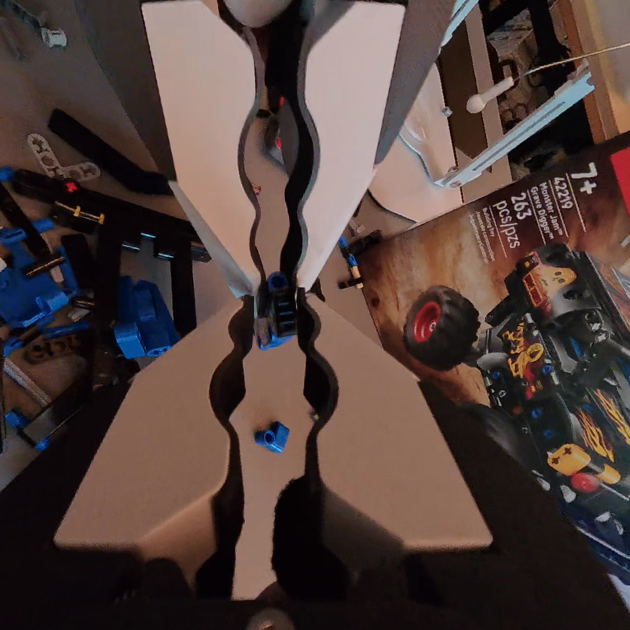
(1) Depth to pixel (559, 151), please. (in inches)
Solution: 82in
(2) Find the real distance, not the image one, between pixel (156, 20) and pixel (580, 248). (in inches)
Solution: 8in
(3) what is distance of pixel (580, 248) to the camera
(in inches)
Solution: 9in
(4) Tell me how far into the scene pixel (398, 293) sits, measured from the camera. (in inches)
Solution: 12in
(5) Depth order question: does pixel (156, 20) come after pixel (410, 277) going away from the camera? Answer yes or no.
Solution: No
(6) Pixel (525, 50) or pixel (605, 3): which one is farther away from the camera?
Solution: Pixel (525, 50)
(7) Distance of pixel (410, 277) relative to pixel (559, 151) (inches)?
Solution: 85in
